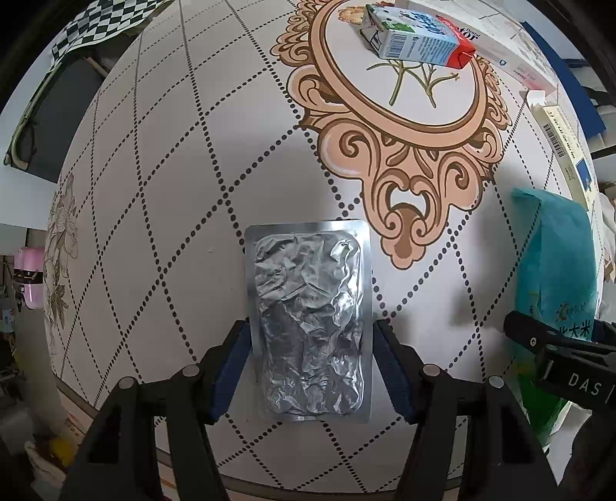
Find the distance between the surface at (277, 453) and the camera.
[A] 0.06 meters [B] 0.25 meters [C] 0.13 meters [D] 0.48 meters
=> [C]
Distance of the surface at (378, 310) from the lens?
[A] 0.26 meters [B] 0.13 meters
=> [B]
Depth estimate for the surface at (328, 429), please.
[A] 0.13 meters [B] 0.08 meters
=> [A]
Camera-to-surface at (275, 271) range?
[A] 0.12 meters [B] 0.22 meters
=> [A]
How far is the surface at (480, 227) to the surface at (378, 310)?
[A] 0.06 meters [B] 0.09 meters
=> [B]
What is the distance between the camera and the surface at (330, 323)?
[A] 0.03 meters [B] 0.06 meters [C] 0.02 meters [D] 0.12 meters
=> [D]
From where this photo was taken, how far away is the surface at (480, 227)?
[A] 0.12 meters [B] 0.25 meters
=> [A]
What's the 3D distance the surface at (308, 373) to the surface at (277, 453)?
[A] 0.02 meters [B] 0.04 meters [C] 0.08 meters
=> [C]
